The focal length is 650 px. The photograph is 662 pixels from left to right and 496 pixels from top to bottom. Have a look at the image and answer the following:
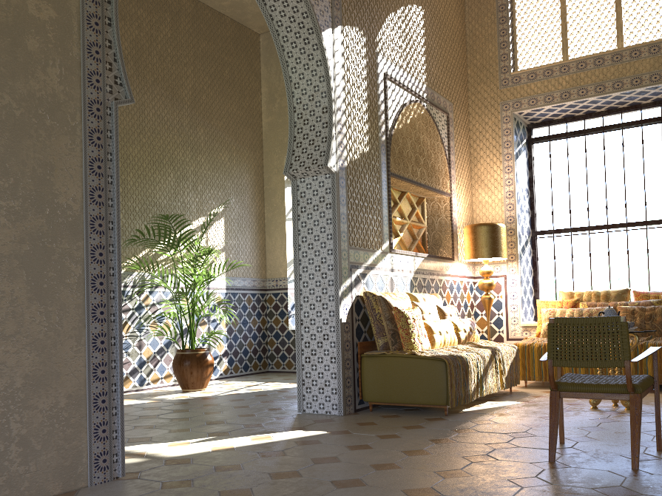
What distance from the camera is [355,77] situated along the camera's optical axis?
9.15m

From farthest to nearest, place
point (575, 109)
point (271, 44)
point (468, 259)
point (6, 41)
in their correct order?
point (271, 44) → point (575, 109) → point (468, 259) → point (6, 41)

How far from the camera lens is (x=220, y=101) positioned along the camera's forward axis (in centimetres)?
1448

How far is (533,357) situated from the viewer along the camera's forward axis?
1052 centimetres

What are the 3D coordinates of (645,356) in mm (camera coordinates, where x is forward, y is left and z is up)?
(5272, -2567, -887)

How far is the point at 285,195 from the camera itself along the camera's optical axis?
15167mm

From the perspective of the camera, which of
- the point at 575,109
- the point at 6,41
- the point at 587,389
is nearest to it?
the point at 6,41

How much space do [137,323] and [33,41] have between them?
7.27 metres

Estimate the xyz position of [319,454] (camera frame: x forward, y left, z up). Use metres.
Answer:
(5.91, 0.11, -1.90)

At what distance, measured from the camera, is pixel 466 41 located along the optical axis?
13021 mm

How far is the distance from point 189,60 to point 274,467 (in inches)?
409

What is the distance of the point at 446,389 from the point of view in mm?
7835

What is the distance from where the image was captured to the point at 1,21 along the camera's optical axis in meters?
4.81

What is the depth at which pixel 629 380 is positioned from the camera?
5.13 metres

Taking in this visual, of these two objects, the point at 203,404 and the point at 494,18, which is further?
the point at 494,18

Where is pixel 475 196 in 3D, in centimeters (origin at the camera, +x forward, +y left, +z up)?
(1268, -279, 98)

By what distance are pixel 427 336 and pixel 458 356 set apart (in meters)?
0.63

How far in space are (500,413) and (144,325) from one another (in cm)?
696

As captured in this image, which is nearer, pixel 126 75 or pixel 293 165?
pixel 126 75

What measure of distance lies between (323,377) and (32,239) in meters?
4.43

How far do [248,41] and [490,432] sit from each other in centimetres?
1159

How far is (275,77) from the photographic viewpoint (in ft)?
51.0
